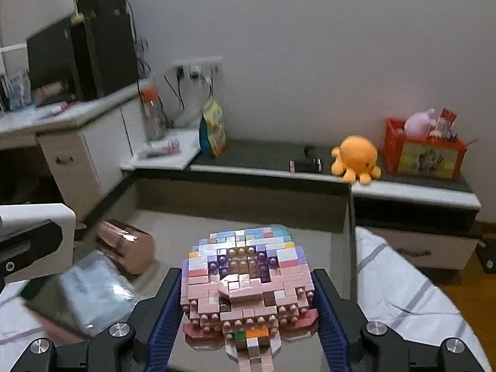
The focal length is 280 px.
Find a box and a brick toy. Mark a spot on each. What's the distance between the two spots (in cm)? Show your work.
Box: pixel (439, 157), depth ≈ 88.5 cm
Brick toy: pixel (247, 288), depth ≈ 9.6 cm
Difference in the image plane ≈ 76.5 cm
Depth difference = 88.5 - 9.6 = 78.9 cm
Straight-line distance = sqrt(difference in the image plane^2 + depth difference^2) = sqrt(76.5^2 + 78.9^2) = 109.9 cm
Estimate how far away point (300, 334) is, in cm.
9.4
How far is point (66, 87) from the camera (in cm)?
127.4
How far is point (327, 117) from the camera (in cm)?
113.7
